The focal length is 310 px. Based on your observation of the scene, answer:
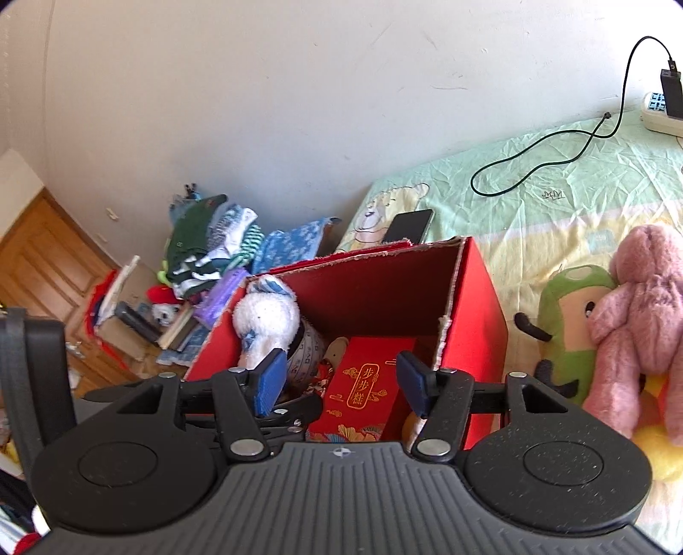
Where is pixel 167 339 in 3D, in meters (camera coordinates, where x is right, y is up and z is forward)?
(-0.511, -0.183, 0.813)

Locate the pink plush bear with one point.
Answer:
(640,320)

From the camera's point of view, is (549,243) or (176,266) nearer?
(549,243)

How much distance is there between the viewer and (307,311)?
38.0 centimetres

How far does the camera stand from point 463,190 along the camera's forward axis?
18.43 inches

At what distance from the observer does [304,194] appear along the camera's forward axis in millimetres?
813

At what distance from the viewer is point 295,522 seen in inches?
1.51

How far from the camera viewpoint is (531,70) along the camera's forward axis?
370 mm

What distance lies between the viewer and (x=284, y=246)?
0.774 metres

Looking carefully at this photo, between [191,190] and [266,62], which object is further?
[191,190]

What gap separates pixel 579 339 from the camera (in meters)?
0.165

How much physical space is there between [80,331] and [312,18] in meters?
2.339

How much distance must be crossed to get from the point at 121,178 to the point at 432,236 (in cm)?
130.4

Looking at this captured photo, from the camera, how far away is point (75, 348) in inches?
61.78

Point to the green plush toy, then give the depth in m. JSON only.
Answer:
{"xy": [564, 329], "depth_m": 0.178}

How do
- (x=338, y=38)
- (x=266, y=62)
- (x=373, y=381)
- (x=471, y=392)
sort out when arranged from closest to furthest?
(x=471, y=392), (x=373, y=381), (x=338, y=38), (x=266, y=62)

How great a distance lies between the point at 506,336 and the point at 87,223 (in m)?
2.520

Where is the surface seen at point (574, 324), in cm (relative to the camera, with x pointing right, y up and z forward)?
(15.7, -3.3, 17.2)

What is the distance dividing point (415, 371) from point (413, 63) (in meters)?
0.537
